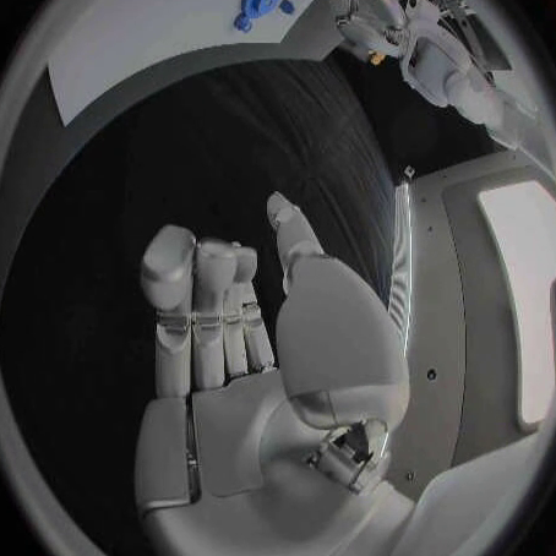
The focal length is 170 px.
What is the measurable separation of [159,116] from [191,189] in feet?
0.92

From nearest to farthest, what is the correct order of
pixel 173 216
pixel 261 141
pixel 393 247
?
pixel 173 216
pixel 261 141
pixel 393 247

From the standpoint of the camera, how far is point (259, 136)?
25.40 inches

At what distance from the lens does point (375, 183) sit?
150.1 cm

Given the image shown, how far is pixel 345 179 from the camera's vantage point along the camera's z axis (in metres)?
1.08

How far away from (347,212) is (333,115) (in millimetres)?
754

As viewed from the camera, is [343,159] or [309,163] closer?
[309,163]

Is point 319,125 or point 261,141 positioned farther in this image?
point 319,125

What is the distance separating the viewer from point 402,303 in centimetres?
136.1

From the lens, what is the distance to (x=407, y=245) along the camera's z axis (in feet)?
5.25

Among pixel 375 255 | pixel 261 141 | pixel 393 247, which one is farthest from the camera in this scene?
pixel 393 247

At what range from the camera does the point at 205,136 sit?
49.8 cm

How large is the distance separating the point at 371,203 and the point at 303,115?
919 millimetres

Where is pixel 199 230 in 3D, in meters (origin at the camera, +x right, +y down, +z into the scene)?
(-0.250, -0.119, 0.480)

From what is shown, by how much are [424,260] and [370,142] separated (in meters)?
1.30

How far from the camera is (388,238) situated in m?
1.60

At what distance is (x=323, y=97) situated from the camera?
3.472 feet

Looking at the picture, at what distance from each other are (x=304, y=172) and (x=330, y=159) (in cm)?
33.0

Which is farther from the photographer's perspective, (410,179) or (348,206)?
(410,179)

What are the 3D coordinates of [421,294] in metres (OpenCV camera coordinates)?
(1.384, 0.132, 1.236)

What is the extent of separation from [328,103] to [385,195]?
113.4cm

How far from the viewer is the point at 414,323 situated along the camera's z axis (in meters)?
1.18

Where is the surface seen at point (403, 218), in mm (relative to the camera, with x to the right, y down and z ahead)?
(1694, -635, 1800)
